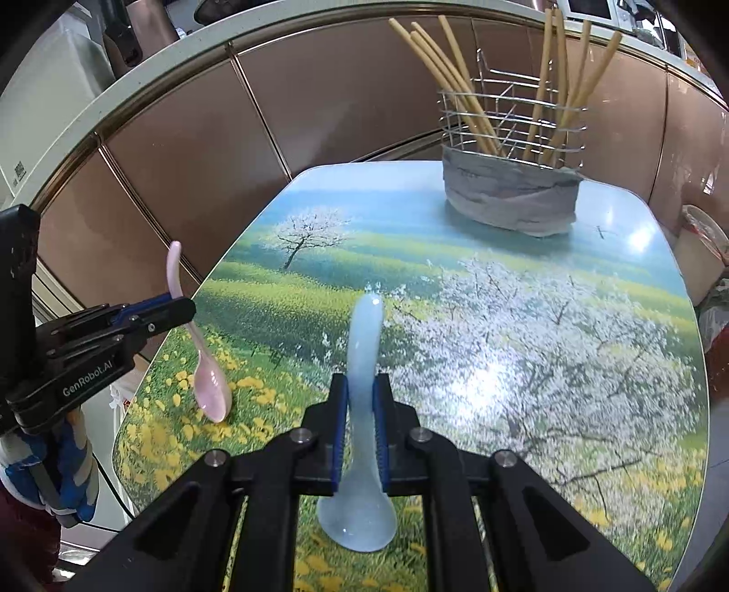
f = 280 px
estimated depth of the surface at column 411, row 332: 214 mm
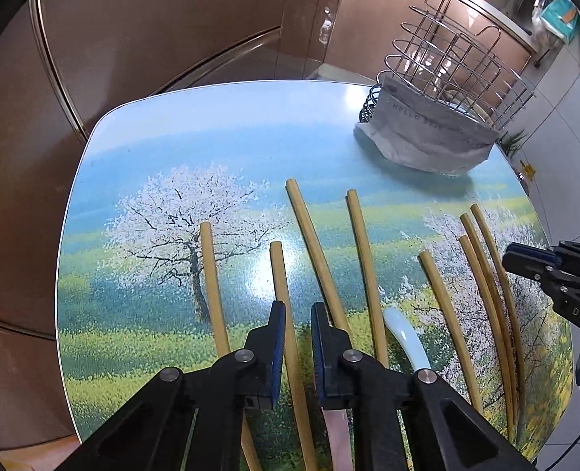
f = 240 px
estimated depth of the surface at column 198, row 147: 191 mm
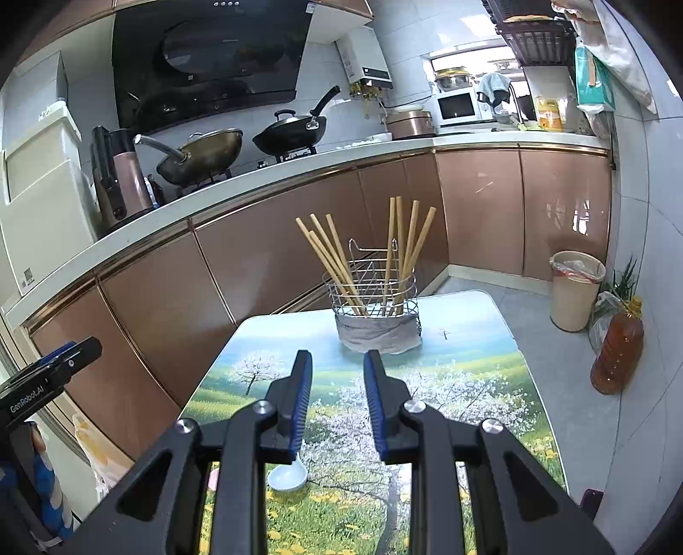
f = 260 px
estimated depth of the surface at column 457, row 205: 1199 mm
